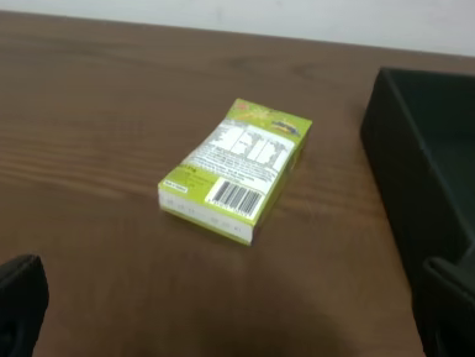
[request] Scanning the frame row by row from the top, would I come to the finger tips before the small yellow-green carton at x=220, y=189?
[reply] No.
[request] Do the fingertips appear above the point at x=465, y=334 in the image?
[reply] Yes.
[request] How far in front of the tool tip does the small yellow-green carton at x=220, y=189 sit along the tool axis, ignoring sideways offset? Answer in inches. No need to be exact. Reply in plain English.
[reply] The small yellow-green carton at x=220, y=189: 7 in.
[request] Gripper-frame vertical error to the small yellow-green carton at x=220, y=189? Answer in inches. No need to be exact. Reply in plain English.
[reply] You'd move 4 in down.
